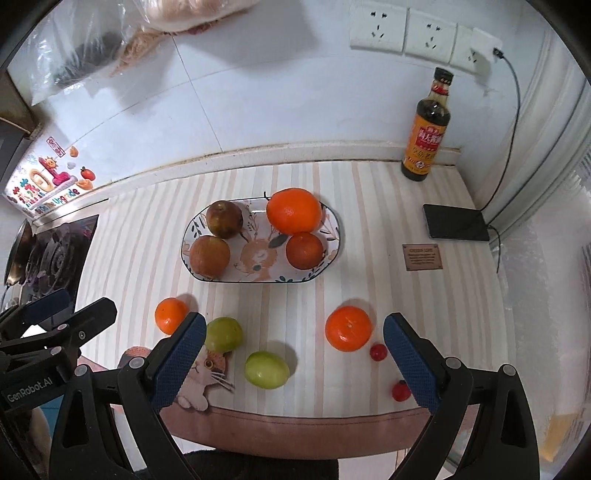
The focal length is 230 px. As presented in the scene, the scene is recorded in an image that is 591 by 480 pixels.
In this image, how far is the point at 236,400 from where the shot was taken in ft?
0.931

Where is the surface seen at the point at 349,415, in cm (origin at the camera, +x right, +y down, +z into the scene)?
(7.9, 23.7, 25.9)

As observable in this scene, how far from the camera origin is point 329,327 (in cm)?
28.6

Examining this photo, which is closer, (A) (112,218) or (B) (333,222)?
(B) (333,222)

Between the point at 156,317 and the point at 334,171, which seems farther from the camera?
the point at 334,171

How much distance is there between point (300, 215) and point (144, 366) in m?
0.285

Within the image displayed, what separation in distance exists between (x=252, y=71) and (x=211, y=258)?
30.5cm

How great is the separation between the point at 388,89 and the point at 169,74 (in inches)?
14.76

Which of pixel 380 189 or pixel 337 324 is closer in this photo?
pixel 337 324

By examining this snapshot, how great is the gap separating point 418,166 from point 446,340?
317mm

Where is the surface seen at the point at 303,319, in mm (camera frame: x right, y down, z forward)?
(14, 102, 328)

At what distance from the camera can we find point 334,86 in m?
0.305

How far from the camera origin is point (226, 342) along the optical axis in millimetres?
285

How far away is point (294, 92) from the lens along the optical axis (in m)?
0.320

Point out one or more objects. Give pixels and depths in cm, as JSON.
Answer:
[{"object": "big orange", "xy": [293, 211], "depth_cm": 32.3}, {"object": "sauce bottle", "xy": [424, 133], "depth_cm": 30.7}]

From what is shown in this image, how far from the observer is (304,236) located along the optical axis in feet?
1.057

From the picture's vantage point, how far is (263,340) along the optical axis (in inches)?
12.63

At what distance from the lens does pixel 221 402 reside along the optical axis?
284 mm
